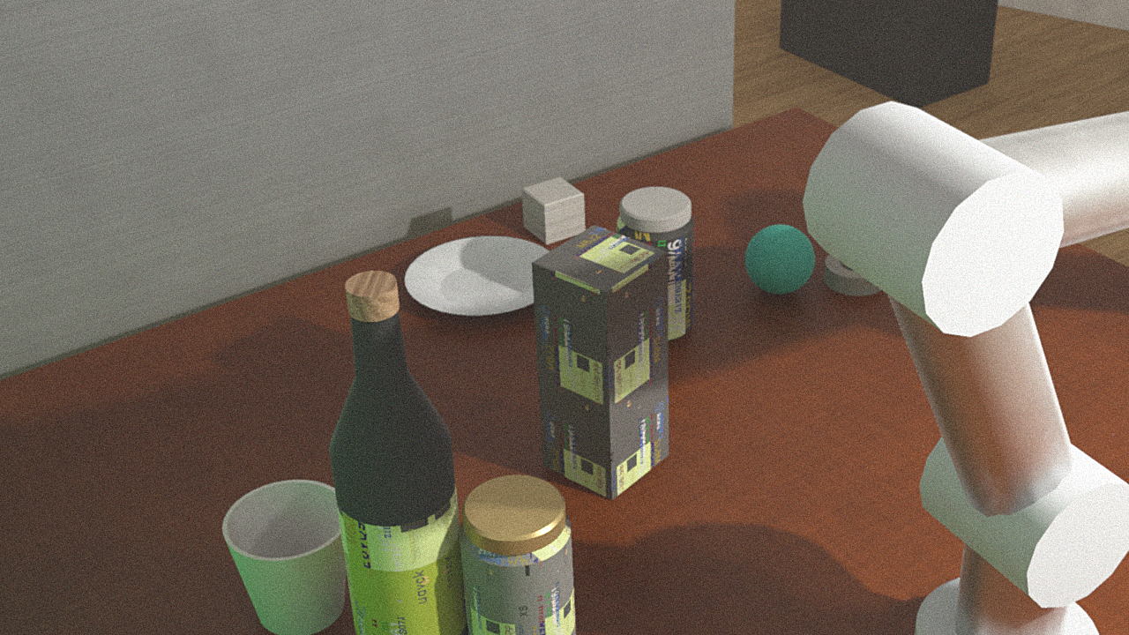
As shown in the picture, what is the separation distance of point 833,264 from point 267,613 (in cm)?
65.2

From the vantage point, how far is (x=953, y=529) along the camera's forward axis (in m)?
0.96

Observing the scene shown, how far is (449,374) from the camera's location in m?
1.35

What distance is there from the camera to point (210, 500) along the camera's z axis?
121.6 centimetres

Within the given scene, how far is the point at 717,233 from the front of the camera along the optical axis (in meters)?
1.55

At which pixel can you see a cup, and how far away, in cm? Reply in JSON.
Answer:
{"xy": [286, 532], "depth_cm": 111.3}

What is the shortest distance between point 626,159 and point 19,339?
0.74 m

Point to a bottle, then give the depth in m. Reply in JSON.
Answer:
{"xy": [394, 481], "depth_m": 0.928}

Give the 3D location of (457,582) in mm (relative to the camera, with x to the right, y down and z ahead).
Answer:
(-70, 172, 1000)

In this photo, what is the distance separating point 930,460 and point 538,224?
0.66 metres

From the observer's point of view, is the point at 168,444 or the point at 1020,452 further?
the point at 168,444

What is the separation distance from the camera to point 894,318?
4.607 ft

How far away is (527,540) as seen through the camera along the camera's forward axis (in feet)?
3.11

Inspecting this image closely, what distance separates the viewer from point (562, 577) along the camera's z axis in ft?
3.21

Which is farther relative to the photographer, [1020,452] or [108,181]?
[108,181]

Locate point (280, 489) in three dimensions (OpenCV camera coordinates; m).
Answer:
(-0.202, 0.122, 1.100)

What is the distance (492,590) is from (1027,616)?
0.33 meters

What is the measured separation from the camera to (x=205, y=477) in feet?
4.07

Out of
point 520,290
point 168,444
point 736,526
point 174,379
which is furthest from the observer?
point 520,290
